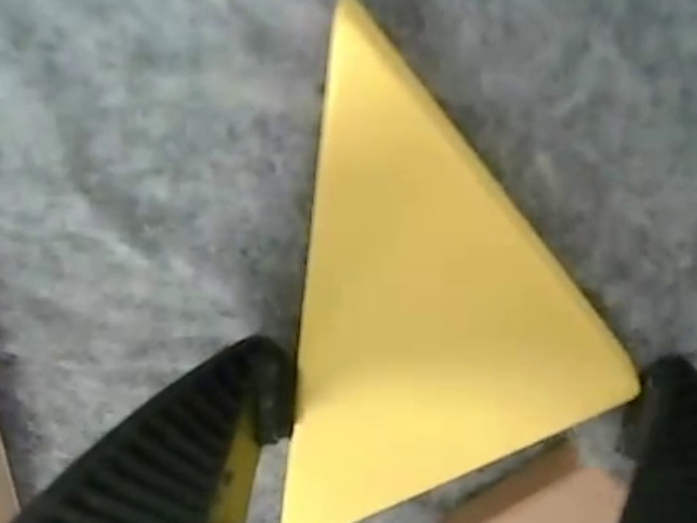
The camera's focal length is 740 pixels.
the yellow triangle seen at (438, 313) z-depth (centimeters): 10.4
the tabletop seen at (668, 20) distance from lens (centimeters): 8.7
point (151, 443) distance from lens (centimeters): 9.5
point (463, 122) distance from viewpoint (centimeters): 9.6
distance from the tabletop seen at (668, 20) to the yellow triangle seen at (438, 313) (centimeters): 4.7
